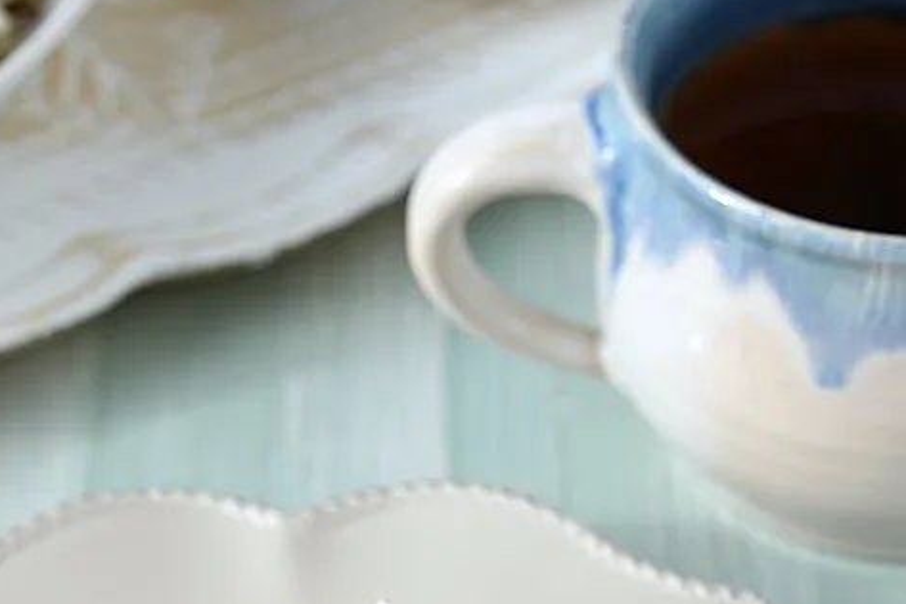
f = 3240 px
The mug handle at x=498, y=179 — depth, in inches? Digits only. 28.8
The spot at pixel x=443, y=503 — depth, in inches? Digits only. 28.7
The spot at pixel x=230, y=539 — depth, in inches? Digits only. 28.7
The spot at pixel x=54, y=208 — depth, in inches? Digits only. 33.5
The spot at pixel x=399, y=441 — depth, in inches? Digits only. 31.6
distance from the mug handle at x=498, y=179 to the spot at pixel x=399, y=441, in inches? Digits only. 3.7
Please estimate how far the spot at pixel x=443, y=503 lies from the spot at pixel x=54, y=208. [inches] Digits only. 6.8
